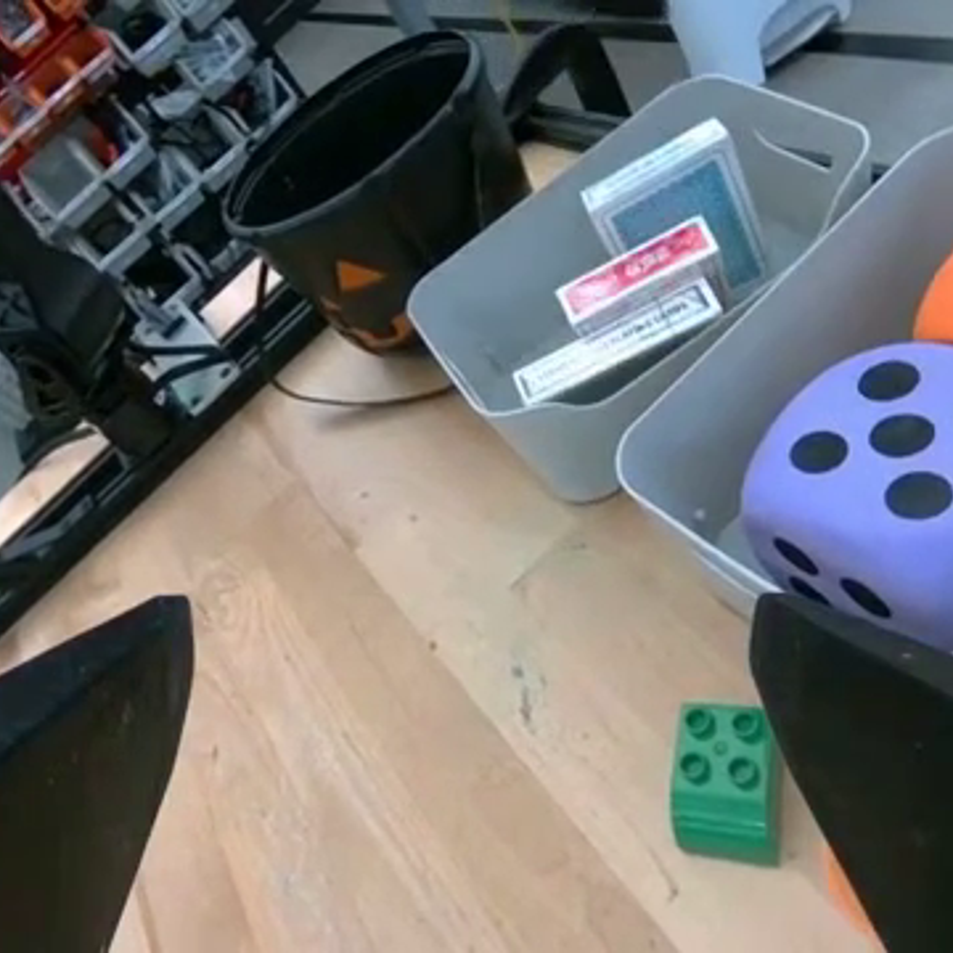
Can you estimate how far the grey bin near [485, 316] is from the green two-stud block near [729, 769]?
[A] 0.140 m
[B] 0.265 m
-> [B] 0.265 m
